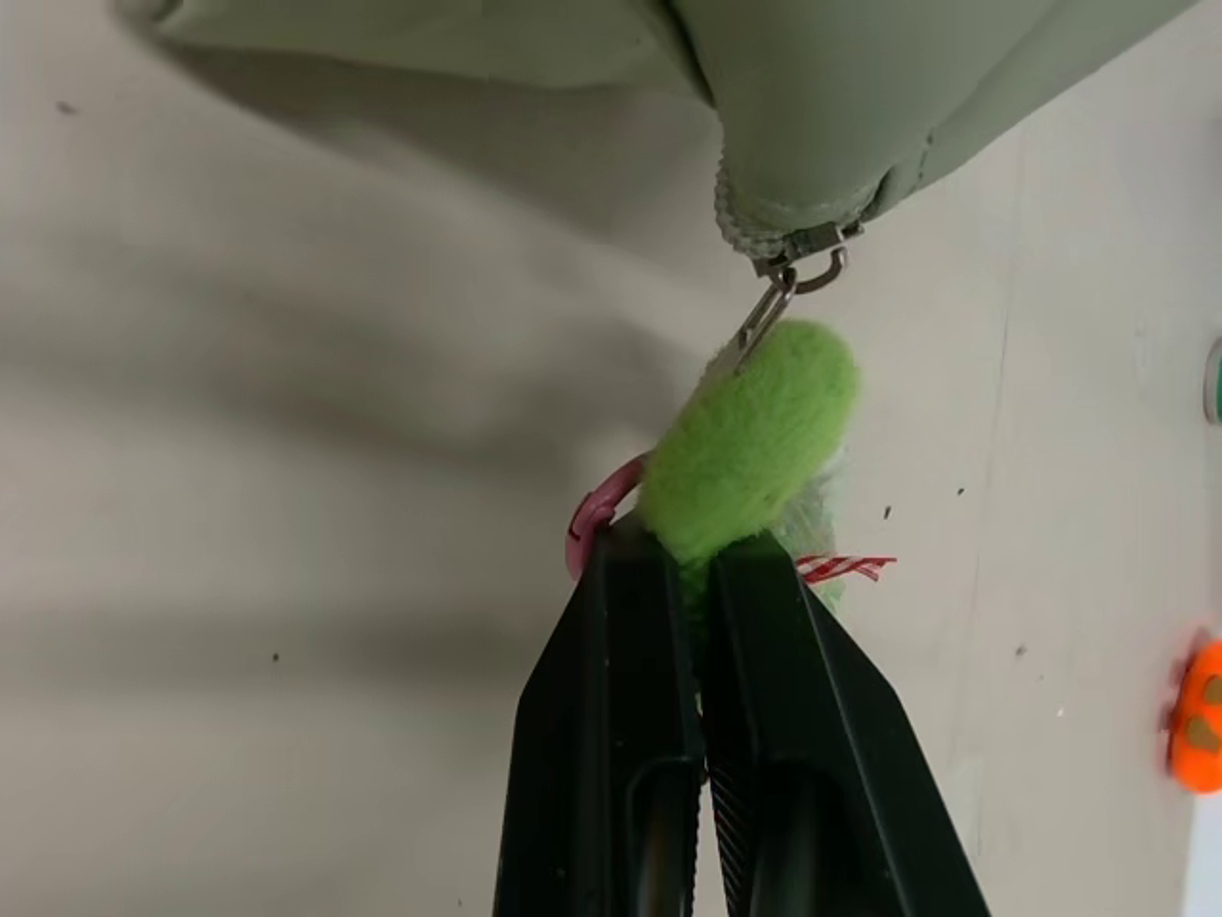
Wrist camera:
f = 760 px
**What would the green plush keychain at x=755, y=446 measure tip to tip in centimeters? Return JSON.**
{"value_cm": 2.9}

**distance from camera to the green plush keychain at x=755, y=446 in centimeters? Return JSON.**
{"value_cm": 7.8}

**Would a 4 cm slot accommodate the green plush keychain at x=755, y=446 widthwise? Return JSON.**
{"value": true}

